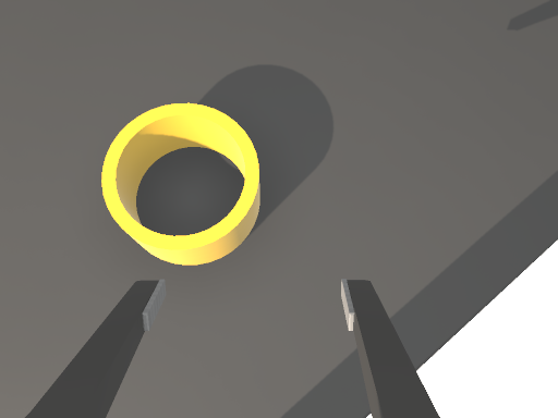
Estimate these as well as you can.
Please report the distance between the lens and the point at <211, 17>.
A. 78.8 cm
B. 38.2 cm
B.
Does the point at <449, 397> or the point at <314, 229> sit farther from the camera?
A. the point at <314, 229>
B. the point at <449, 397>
B.
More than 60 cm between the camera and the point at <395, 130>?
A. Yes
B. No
B.
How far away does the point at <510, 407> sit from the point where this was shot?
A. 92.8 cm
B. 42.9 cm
A.
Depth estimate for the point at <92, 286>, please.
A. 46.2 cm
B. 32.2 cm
B.
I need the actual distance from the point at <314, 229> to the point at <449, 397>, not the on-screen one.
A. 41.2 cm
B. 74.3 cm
B.
